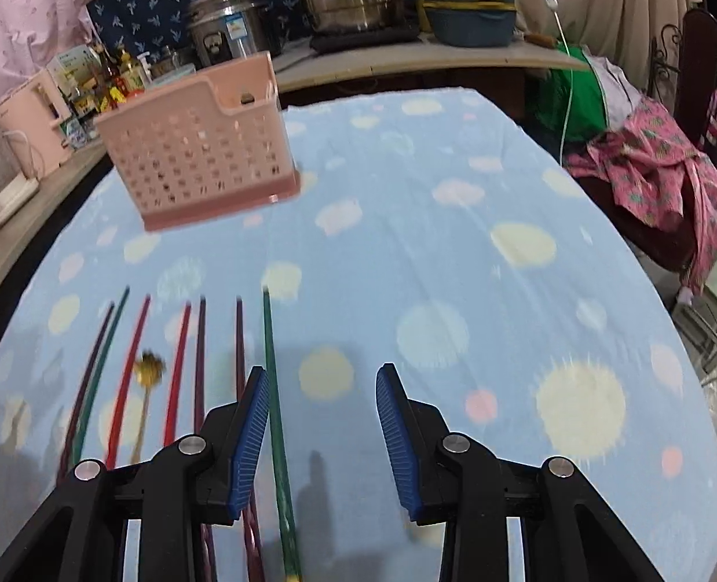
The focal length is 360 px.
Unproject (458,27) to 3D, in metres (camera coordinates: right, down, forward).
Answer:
(0.241, -0.581, 0.618)

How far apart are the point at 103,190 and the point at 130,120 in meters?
0.300

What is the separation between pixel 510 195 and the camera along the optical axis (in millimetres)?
303

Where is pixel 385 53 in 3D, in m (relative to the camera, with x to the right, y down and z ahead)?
(0.074, -0.532, 0.679)

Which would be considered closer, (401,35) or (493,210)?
(493,210)

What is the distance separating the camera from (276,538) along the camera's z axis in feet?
0.498

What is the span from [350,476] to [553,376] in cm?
13.1

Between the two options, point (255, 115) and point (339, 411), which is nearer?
point (339, 411)

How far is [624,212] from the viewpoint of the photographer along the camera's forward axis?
670 mm

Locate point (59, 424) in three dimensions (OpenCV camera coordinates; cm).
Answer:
(-24.1, 11.3, 20.3)

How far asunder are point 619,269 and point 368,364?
0.217m

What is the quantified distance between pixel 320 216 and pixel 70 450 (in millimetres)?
294

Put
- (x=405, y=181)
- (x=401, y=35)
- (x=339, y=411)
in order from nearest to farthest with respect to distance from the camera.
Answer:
(x=339, y=411) → (x=405, y=181) → (x=401, y=35)

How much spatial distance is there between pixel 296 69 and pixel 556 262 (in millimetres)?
708

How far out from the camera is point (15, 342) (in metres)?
0.272

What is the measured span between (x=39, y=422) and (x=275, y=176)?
1.088 ft

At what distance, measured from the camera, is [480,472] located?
0.069 meters

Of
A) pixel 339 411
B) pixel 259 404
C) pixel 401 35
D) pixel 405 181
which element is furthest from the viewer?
pixel 401 35

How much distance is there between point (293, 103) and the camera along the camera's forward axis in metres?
0.691

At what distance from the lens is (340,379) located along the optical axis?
212mm

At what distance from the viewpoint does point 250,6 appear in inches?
28.37

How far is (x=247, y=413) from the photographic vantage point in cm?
9.0

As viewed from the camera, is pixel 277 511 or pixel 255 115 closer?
pixel 277 511
